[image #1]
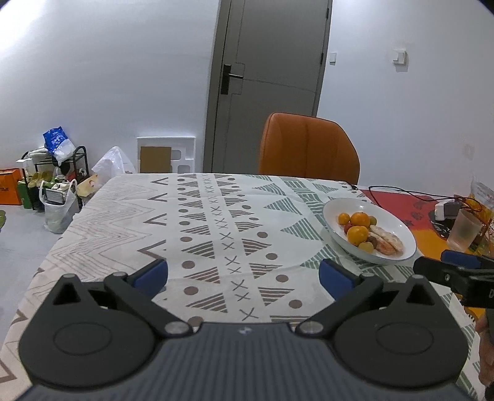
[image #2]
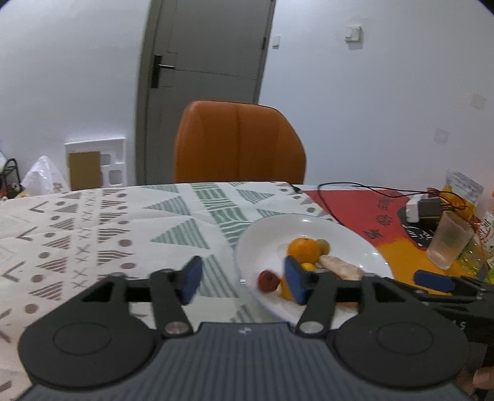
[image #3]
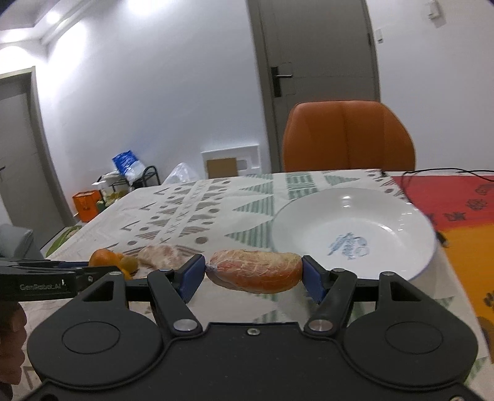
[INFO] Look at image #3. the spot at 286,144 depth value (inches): 27.3
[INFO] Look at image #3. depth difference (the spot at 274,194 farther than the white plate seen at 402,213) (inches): 6.7
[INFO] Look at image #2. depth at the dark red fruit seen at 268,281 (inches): 9.0
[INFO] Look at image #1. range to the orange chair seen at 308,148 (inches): 35.8
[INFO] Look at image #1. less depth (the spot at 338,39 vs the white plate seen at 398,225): white plate seen at 398,225
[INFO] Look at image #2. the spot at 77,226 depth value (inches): 11.0
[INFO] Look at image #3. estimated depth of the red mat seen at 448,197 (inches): 13.5
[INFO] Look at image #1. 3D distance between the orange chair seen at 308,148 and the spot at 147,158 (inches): 48.7
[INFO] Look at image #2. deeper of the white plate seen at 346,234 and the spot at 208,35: spot at 208,35
